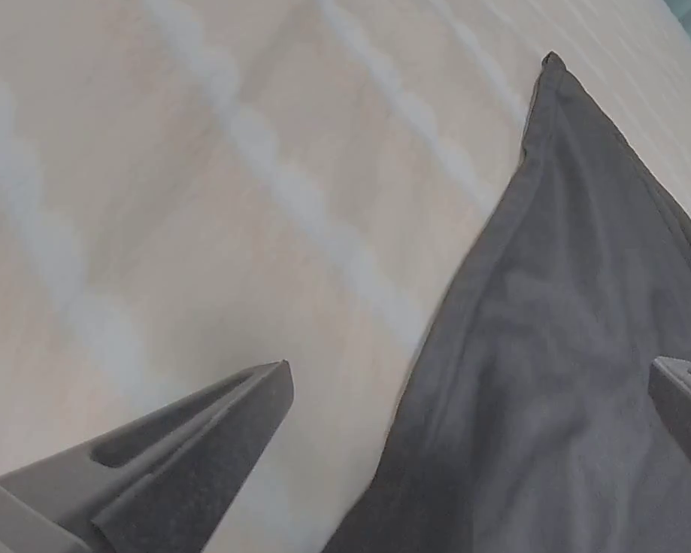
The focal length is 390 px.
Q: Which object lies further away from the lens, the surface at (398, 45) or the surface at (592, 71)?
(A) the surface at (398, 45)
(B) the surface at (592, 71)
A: B
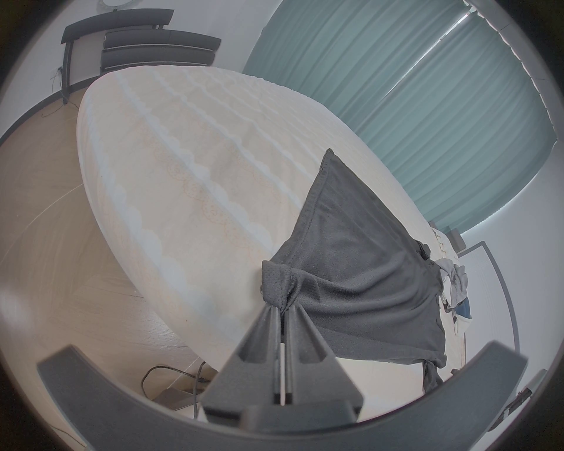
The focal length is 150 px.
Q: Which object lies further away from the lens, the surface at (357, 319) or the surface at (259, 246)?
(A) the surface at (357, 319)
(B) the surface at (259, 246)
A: A
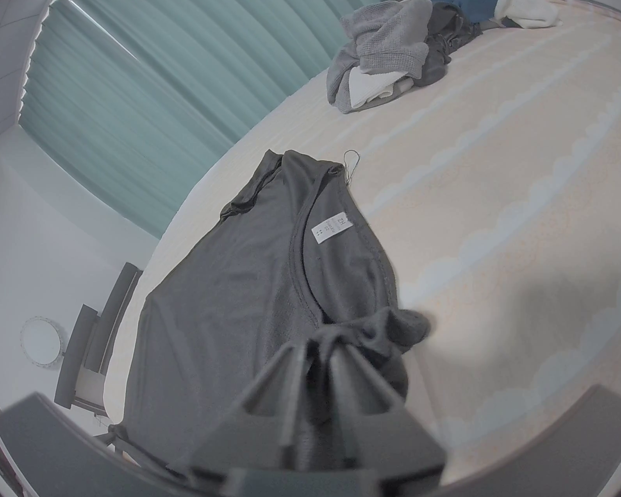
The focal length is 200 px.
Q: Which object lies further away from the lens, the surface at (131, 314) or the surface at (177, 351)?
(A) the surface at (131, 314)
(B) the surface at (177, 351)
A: A
